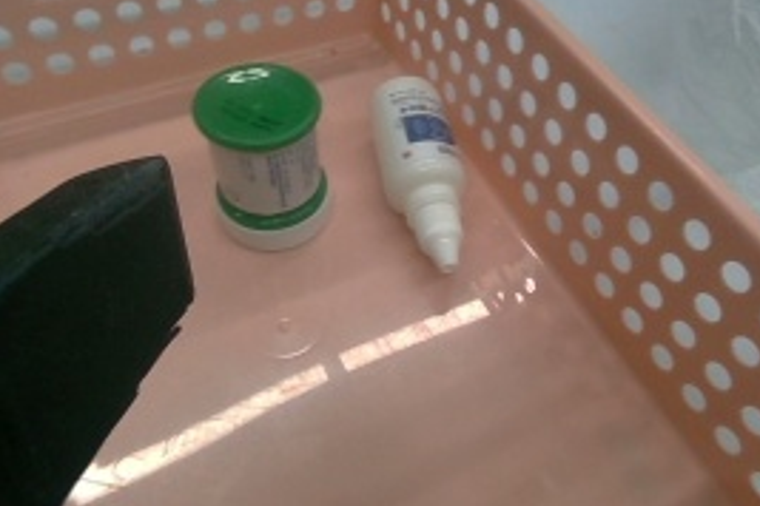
Someone sharing the camera's viewpoint is told to glance toward the jar. With 12 o'clock straight ahead, should they glance nearer 9 o'clock or 3 o'clock?
9 o'clock
A person facing the same way as the camera: which side of the jar is the bottle at (419, 166) on for them, right or left?
right
